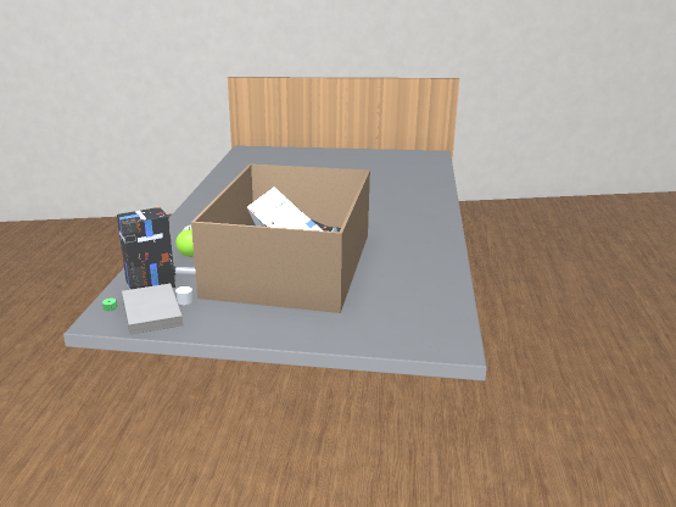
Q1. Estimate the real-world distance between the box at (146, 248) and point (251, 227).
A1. They're about 0.24 metres apart.

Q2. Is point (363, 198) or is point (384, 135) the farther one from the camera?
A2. Looks like point (384, 135).

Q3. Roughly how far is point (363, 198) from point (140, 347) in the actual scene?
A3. That's roughly 0.61 metres.

